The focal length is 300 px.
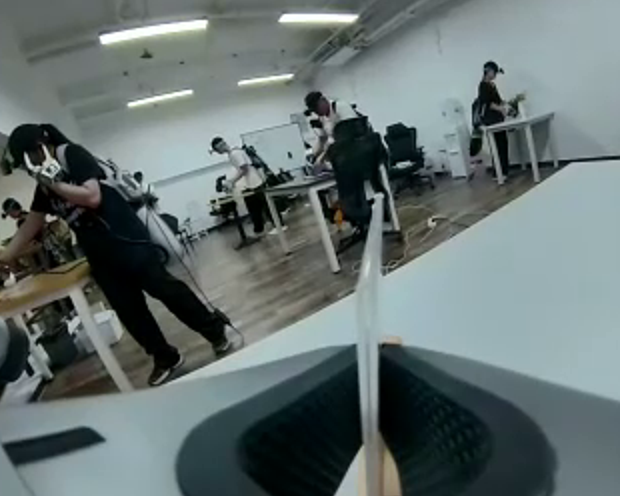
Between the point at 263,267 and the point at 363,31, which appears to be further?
the point at 363,31

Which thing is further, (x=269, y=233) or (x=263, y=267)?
(x=269, y=233)

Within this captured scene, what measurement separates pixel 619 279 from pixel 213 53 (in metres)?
6.580

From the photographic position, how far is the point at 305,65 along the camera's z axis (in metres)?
5.869

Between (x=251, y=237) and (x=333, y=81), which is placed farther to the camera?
(x=333, y=81)

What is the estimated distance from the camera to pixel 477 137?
141.78 inches

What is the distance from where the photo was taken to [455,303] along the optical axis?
0.912ft

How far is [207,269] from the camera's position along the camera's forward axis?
164.26 inches

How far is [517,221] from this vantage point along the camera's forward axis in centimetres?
38.6

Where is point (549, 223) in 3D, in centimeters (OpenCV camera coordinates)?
(33.1, -2.6, 33.8)

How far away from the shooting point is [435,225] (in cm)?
285.1

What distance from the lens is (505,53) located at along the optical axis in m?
3.056

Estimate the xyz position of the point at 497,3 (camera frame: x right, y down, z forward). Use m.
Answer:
(2.415, -3.349, 2.772)

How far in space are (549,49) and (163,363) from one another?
16.722 ft

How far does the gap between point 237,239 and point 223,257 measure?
85.3 centimetres

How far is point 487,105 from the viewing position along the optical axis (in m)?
3.282

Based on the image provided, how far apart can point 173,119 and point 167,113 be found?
18.6 centimetres

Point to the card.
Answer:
(371, 317)
